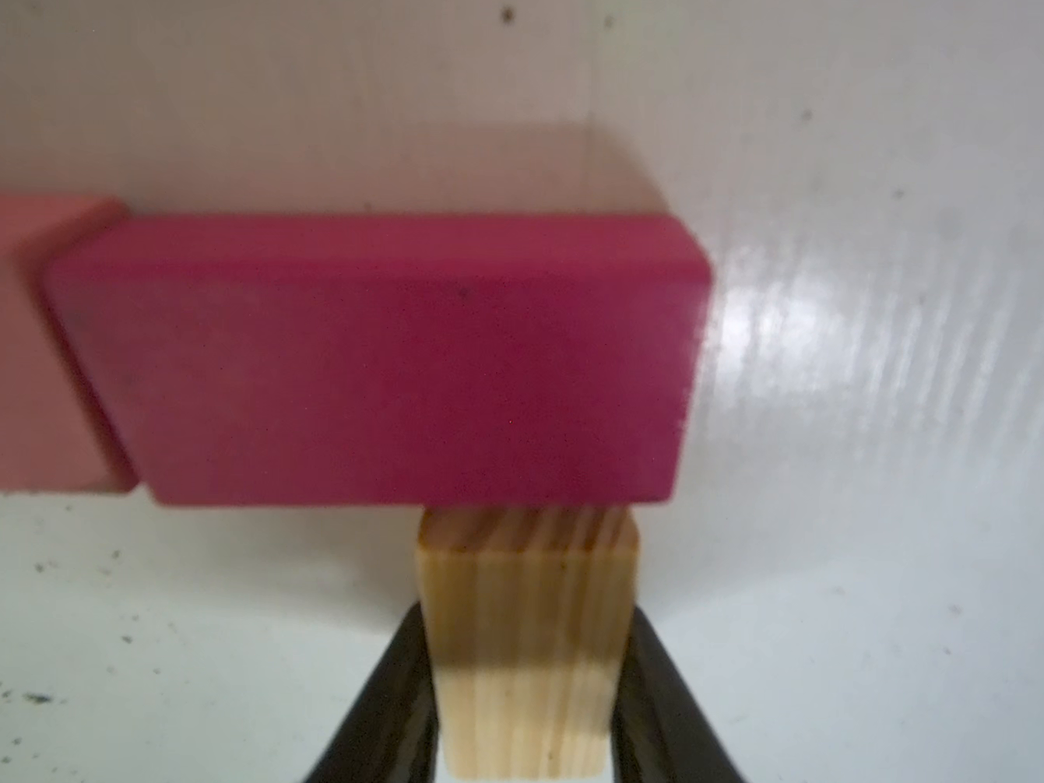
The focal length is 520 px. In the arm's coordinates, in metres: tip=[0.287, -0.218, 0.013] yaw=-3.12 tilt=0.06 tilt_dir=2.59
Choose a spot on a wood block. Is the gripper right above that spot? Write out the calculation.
Wood block: pixel (526, 576)
Spot straight below the gripper: (528, 631)
Gap right in the image ~ -0.001 m
Gap up in the image ~ 0.032 m
Image right, in the arm's axes = (cos(yaw), sin(yaw)) = (cos(-3.12), sin(-3.12)) = (-1.000, -0.022)
Image up, in the arm's axes = (-sin(yaw), cos(yaw)) = (0.022, -1.000)
Move = gap right * image right + gap up * image up = -0.001 * (-1.000, -0.022) + 0.032 * (0.022, -1.000) = (0.002, -0.032) m
Target = tip + move = (0.287, -0.218) + (0.002, -0.032) = (0.289, -0.250) m
Length of the move = sqrt(0.002**2 + (-0.032)**2) = 0.032 m
Lined up (within 0.02 m)? 0.032 >= 0.02, so no
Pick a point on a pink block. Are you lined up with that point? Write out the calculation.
Pink block: pixel (438, 362)
Spot straight below the gripper: (528, 631)
Gap right in the image ~ -0.010 m
Gap up in the image ~ 0.064 m
Image right, in the arm's axes = (cos(yaw), sin(yaw)) = (cos(-3.12), sin(-3.12)) = (-1.000, -0.022)
Image up, in the arm's axes = (-sin(yaw), cos(yaw)) = (0.022, -1.000)
Move = gap right * image right + gap up * image up = -0.010 * (-1.000, -0.022) + 0.064 * (0.022, -1.000) = (0.011, -0.064) m
Target = tip + move = (0.287, -0.218) + (0.011, -0.064) = (0.298, -0.282) m
Length of the move = sqrt(0.011**2 + (-0.064)**2) = 0.065 m
Lined up (within 0.02 m)? 0.065 >= 0.02, so no
